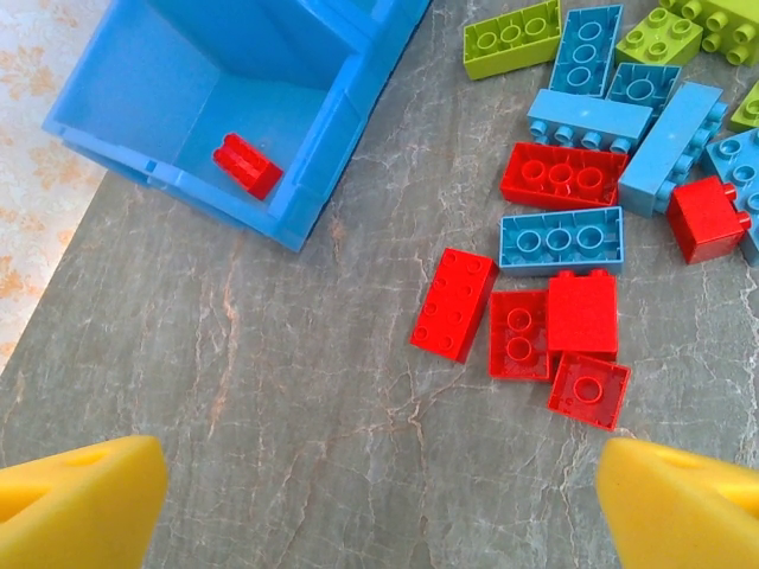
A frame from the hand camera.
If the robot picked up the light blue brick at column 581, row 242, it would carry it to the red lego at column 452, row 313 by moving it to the left in the frame.
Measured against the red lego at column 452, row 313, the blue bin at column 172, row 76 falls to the left in the image.
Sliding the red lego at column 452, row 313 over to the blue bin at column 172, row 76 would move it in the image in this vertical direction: up.
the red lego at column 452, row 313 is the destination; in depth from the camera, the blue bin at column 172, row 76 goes closer
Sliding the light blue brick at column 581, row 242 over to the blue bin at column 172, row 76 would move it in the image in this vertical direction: up.
